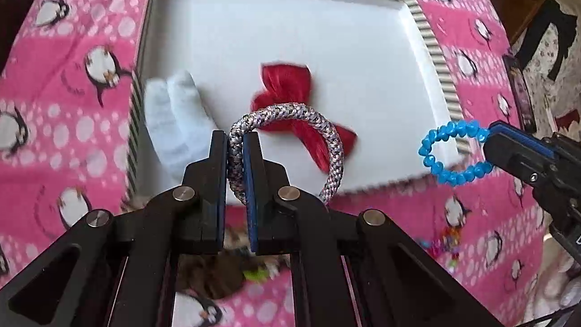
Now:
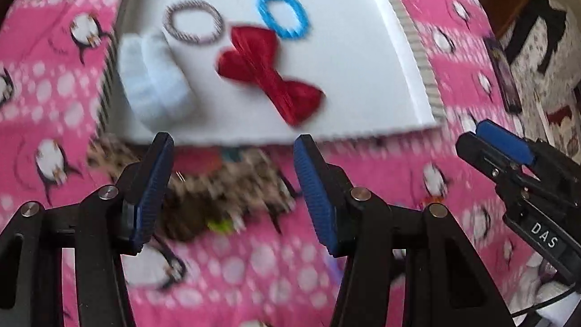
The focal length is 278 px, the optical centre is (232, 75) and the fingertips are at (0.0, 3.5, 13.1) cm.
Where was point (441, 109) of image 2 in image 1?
[466, 143]
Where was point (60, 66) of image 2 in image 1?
[77, 108]
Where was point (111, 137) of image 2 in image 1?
[144, 199]
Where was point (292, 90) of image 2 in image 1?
[327, 135]
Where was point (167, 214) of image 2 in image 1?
[208, 273]
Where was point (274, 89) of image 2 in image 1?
[309, 136]
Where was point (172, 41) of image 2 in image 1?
[200, 83]
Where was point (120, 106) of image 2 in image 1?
[147, 157]
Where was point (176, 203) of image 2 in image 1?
[214, 261]
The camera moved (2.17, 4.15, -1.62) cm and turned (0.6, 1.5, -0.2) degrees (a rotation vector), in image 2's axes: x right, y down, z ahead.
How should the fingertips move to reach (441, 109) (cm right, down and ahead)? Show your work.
In image 1: (466, 143)
Lens distortion: too large to triangulate
Depth ≈ 23.1 cm
Right of the camera ≈ 22.2 cm
Down from the camera ≈ 3.5 cm
Offset = (right, down, depth) - fingertips = (22.2, 3.5, 23.1) - (0.0, 3.5, 13.1) = (22.2, 0.0, 10.0) cm
Would closing now pinch that exact spot? no
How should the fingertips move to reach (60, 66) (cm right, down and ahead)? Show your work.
In image 1: (77, 108)
Lens distortion: too large to triangulate
Depth ≈ 23.8 cm
Right of the camera ≈ -17.0 cm
Down from the camera ≈ -0.9 cm
Offset = (right, down, depth) - fingertips = (-17.0, -0.9, 23.8) - (0.0, 3.5, 13.1) = (-17.0, -4.4, 10.7) cm
Would closing now pinch that exact spot? no
